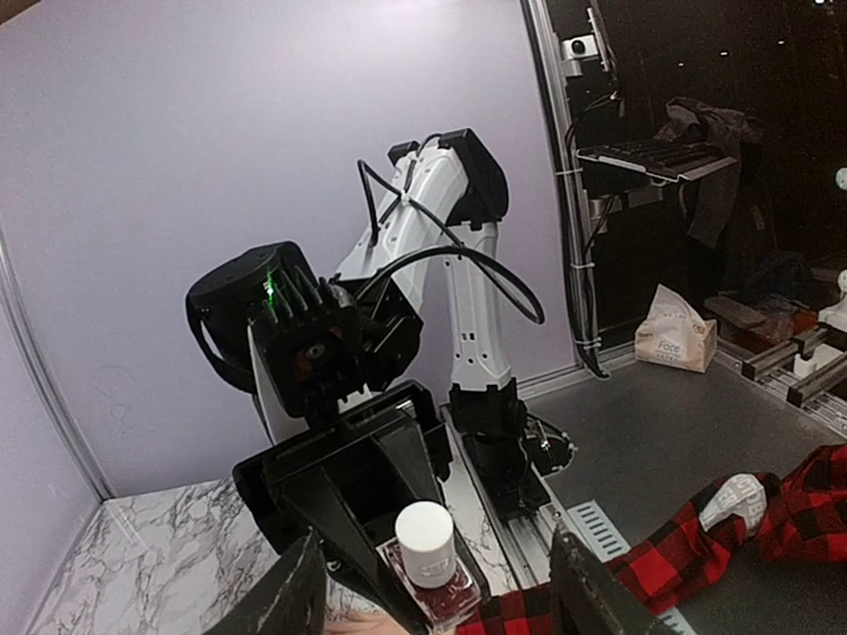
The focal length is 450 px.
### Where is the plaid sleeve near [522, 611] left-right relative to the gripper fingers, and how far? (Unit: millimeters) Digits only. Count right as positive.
+77

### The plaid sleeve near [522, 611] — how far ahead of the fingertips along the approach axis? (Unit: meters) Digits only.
0.135

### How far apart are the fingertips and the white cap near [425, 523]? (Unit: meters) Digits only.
0.020

